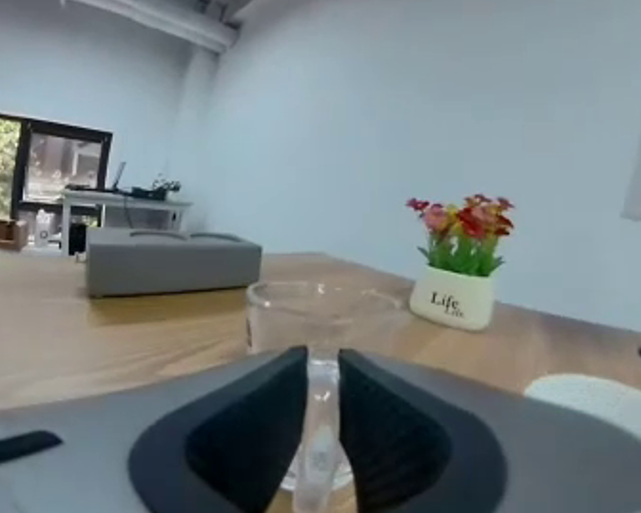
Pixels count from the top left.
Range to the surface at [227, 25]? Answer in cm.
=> 232.6 cm, roughly.
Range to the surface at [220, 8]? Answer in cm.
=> 241.9 cm, roughly.
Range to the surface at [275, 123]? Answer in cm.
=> 181.4 cm, roughly.
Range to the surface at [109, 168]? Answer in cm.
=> 260.7 cm, roughly.
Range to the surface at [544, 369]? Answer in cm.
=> 27.2 cm, roughly.
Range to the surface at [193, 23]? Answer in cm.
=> 212.5 cm, roughly.
